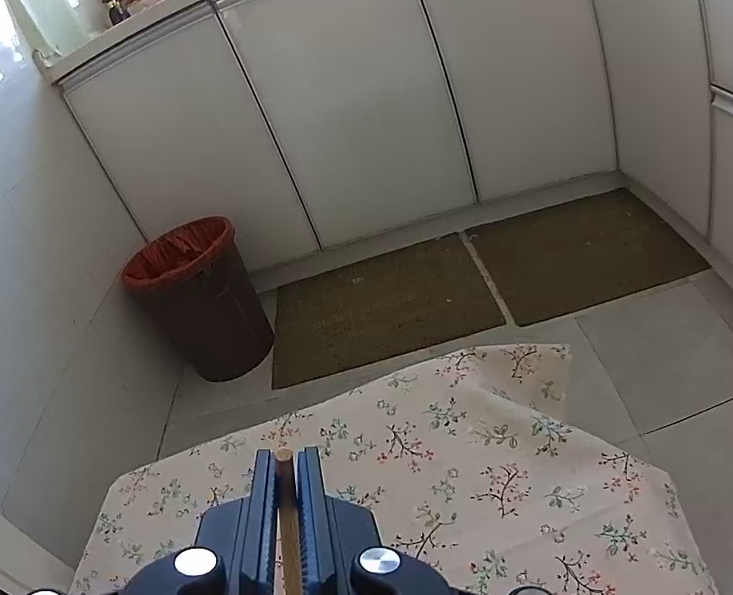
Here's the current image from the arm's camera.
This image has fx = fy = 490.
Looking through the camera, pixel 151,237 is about 1.12 m away.
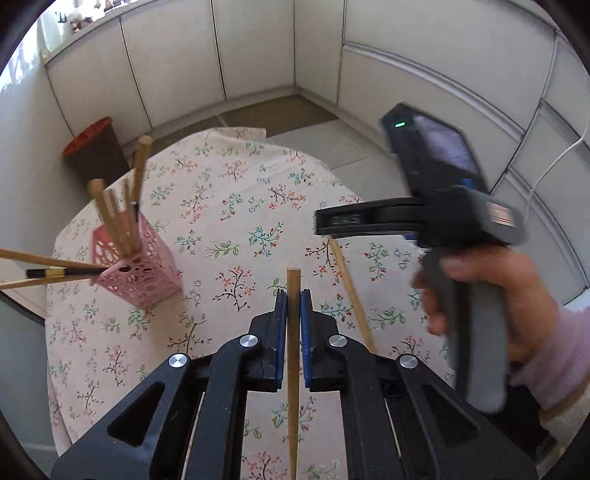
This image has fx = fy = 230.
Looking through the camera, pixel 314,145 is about 0.84 m away.
